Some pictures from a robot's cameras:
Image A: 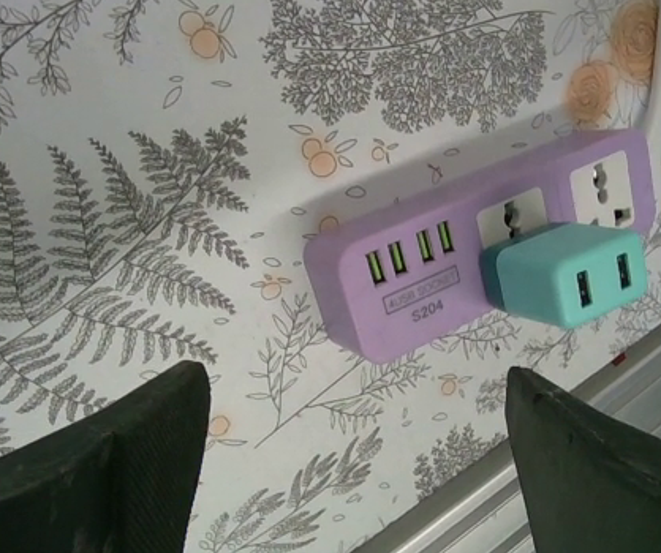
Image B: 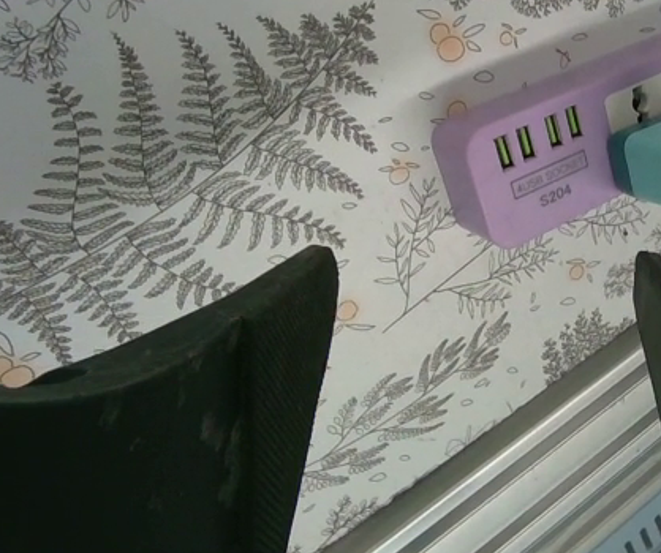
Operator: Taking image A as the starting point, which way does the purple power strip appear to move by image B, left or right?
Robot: right
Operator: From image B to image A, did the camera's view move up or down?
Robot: up
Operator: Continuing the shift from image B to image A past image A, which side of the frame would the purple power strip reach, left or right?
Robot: left
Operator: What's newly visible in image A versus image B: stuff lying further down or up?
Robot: up
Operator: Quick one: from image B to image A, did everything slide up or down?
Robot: down
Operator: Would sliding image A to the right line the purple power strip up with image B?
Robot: yes
